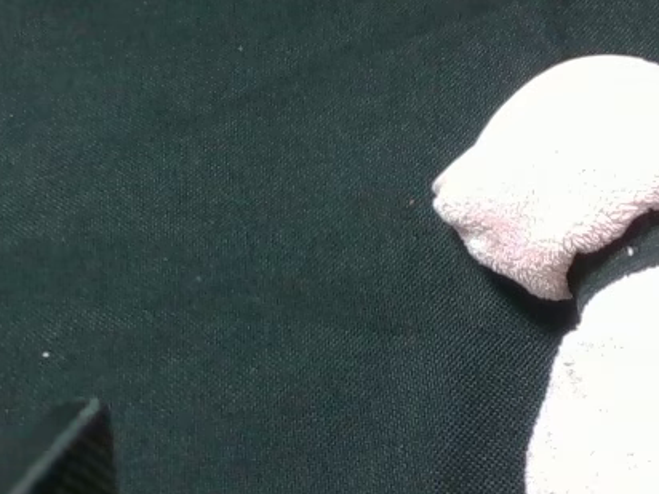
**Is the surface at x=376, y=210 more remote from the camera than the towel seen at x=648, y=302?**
yes

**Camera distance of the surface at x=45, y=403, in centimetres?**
around 39.6cm

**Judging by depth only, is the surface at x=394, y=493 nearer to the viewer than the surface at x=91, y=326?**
yes

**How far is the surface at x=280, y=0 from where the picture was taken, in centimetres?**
around 49.1cm

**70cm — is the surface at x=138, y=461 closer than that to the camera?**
yes

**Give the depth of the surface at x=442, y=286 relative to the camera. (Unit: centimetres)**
around 39.4cm

